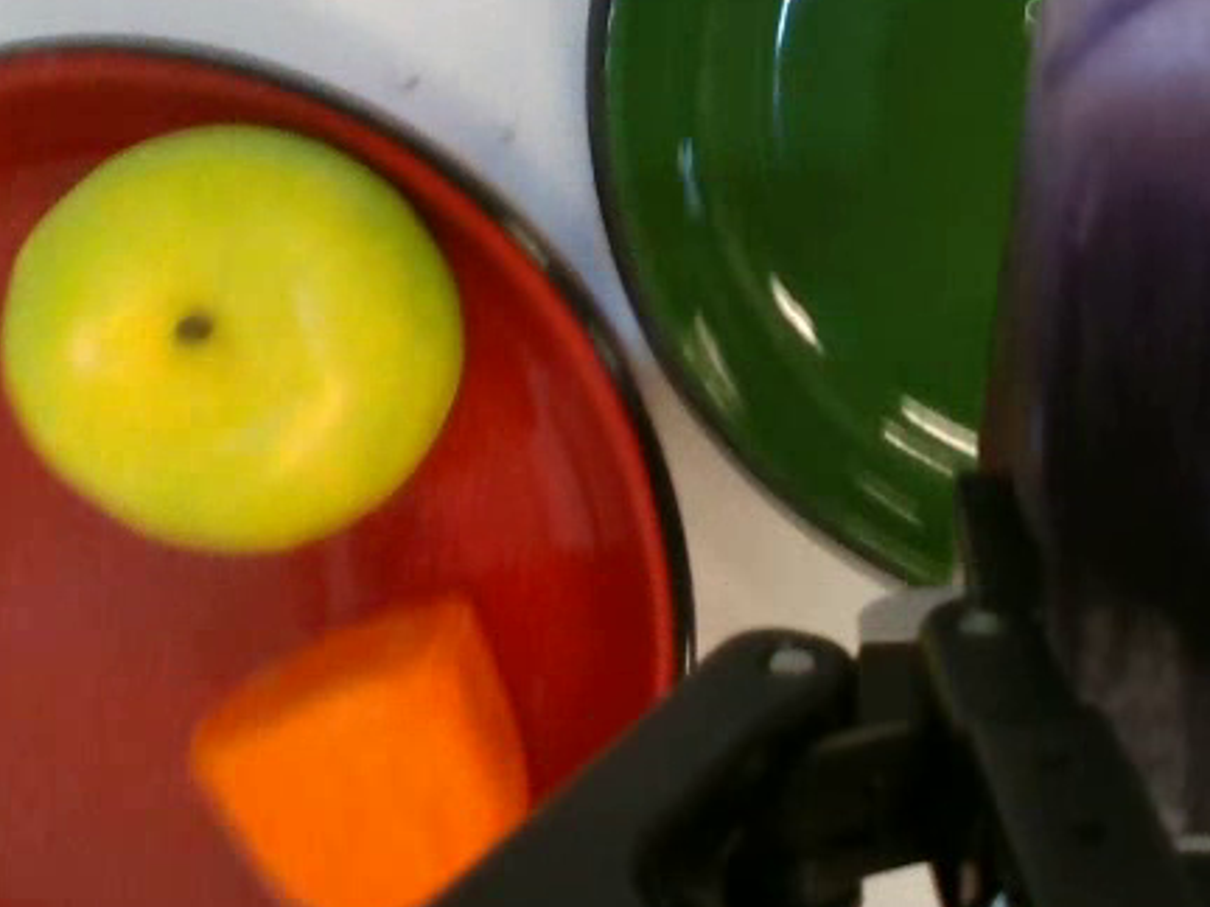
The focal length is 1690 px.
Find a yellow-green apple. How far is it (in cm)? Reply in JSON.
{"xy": [231, 337], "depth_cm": 30.9}
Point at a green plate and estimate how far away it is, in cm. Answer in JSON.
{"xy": [819, 104], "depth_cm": 35.4}
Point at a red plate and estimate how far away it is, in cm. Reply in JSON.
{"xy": [35, 718], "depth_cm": 38.8}
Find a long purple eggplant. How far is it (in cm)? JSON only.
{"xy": [1169, 216], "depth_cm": 16.2}
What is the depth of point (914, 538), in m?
0.339
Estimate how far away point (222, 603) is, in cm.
38.1
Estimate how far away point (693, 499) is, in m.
0.366
